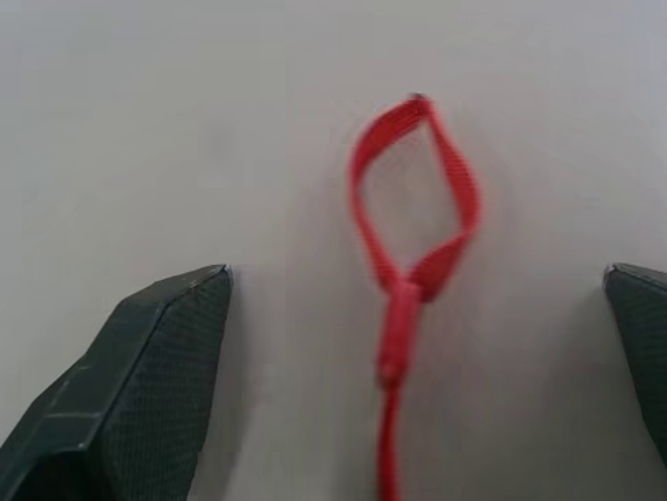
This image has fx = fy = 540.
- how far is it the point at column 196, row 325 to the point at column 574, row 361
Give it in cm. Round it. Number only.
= 6
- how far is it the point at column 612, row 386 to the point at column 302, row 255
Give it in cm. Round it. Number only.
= 6
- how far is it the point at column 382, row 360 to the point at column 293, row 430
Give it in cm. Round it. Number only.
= 2
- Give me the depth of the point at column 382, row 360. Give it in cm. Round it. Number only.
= 9
